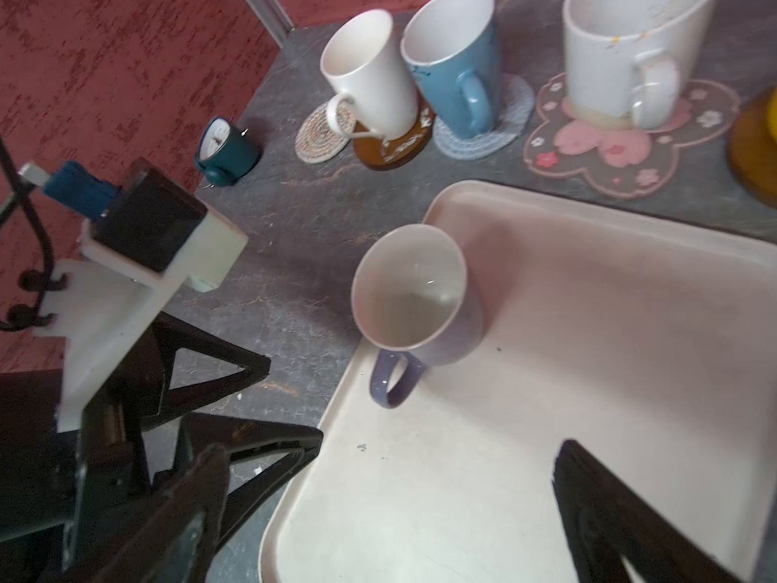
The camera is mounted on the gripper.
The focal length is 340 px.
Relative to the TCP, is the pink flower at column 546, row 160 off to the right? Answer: Yes
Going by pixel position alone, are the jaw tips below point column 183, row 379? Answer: Yes
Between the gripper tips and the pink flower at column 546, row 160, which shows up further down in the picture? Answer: The gripper tips
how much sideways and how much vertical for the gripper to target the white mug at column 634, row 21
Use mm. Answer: 201 millimeters right, 135 millimeters up
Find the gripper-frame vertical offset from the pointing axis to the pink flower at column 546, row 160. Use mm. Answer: 32 millimeters up
